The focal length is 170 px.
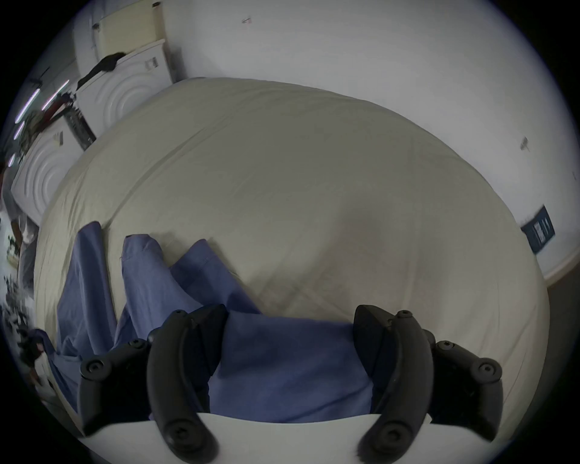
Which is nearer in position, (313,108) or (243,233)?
(243,233)

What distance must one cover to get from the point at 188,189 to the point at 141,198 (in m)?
0.074

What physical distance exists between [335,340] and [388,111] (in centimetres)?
48.6

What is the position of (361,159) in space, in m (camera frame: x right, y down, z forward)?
(0.088, -0.090, 0.189)

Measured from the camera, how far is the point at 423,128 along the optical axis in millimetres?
315

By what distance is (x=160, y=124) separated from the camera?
0.868 ft

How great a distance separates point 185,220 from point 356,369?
0.170 metres

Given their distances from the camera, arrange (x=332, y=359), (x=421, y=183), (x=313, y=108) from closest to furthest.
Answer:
(x=332, y=359)
(x=421, y=183)
(x=313, y=108)

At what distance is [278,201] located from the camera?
0.497 ft

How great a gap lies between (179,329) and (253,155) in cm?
18.9

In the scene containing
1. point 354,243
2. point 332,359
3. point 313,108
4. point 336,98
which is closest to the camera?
point 332,359

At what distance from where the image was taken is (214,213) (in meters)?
0.144

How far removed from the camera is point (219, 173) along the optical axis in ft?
0.559

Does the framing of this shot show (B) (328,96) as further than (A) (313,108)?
Yes

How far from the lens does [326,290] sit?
114 mm

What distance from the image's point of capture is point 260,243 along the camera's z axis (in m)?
0.131

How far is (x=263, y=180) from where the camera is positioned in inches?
6.48

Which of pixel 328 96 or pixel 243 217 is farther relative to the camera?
pixel 328 96

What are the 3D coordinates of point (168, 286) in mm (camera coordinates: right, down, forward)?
(-83, 37, 94)

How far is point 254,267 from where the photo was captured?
12.1 cm

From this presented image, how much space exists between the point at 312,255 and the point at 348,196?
7.1cm

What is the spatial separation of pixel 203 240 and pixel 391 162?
23.5 cm

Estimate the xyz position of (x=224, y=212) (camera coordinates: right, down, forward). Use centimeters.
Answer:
(-5.8, -1.8, 14.5)
